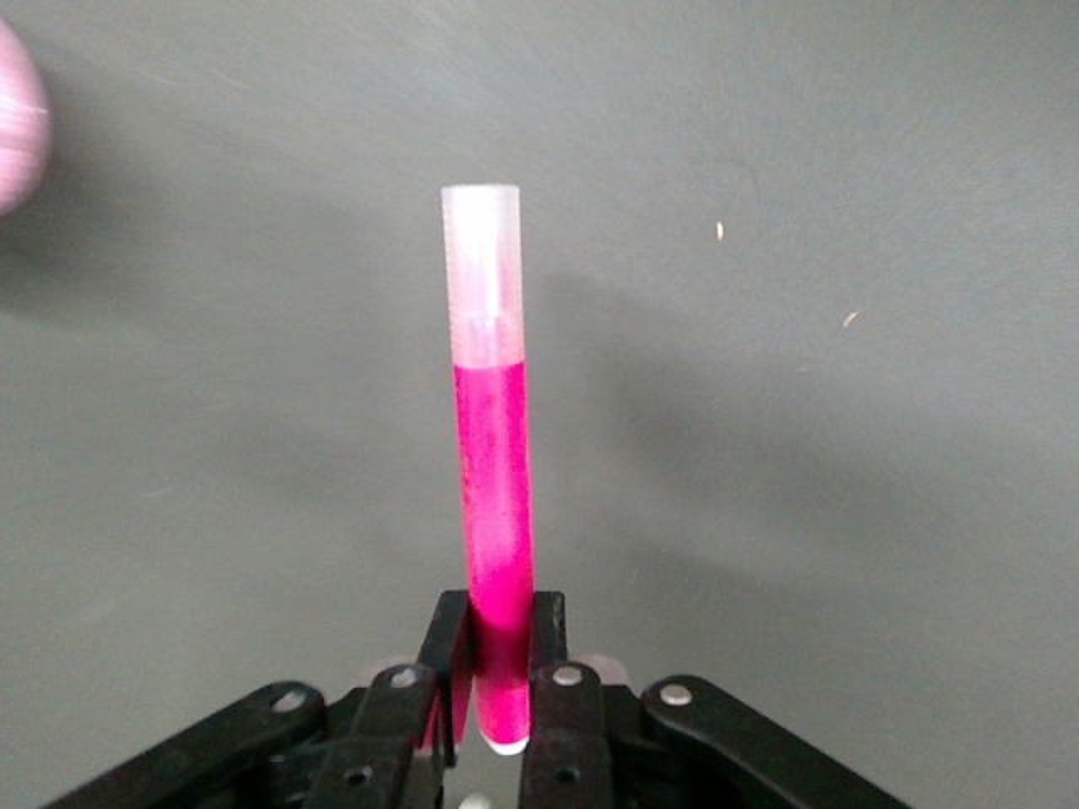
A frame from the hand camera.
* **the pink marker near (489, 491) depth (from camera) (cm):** 14
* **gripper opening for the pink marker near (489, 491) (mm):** 15
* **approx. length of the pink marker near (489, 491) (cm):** 13
